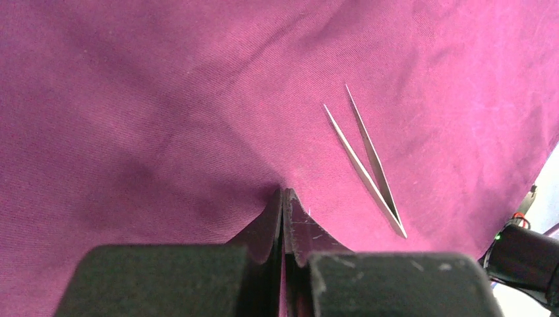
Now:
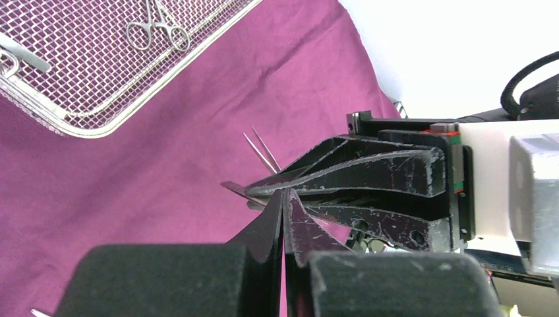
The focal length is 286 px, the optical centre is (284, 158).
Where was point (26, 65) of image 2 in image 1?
out of view
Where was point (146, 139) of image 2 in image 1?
[25, 140]
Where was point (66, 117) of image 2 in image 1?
out of view
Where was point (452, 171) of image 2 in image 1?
out of view
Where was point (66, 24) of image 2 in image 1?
out of view
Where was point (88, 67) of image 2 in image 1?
out of view
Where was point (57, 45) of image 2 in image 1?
out of view
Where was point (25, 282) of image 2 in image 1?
out of view
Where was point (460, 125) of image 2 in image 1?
moved
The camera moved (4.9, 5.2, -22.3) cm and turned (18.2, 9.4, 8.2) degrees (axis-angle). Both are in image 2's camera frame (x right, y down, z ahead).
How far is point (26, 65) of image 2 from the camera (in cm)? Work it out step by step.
In image 1: out of view, so can't triangulate
Depth ≈ 23.1 cm
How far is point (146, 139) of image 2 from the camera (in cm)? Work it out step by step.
In image 1: (25, 140)
Lens distortion: small
With the camera's turn undone = (25, 140) rotated by (-18.2, -9.4, -8.2) degrees = (-90, 290)
Disparity in x = -90 − 146 = -236 px
Pixels from centre = -90 − 284 = -374 px
Depth = (focal length × move right − pixels from centre × move ahead) ÷ disparity = (286 × 4.9 − (-374) × (-22.3)) ÷ (-236) = (1401.4 − 8340.2) ÷ (-236) = -6938.8 ÷ (-236) = 29.4 cm
